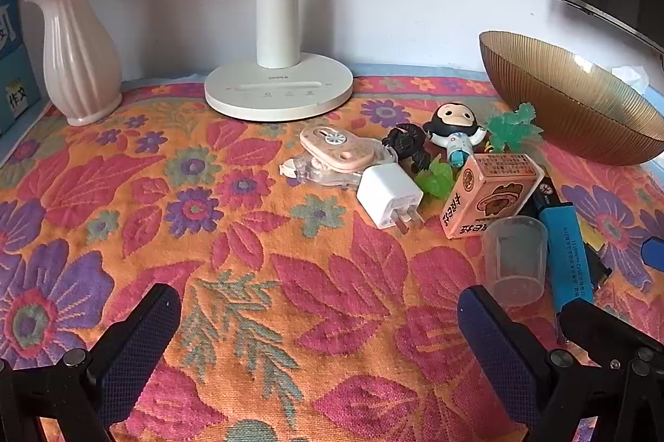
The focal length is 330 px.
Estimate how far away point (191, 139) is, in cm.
26.4
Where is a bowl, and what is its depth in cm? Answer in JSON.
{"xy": [591, 114], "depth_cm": 19.2}
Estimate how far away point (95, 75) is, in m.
0.273
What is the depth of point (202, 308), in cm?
15.1
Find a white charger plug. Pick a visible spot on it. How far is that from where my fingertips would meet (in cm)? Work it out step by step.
Where the fingertips would meet: at (315, 278), depth ≈ 13.1 cm
White charger plug: at (390, 197), depth ≈ 18.0 cm
Forward = object depth - fingertip depth = 18.0 - 13.1 = 4.9 cm
Right of the fingertips ≈ 4.1 cm
Down from the fingertips ≈ -3.2 cm
Total distance = sqrt(forward^2 + right^2 + down^2) = sqrt(4.9^2 + 4.1^2 + (-3.2)^2) = 7.1 cm
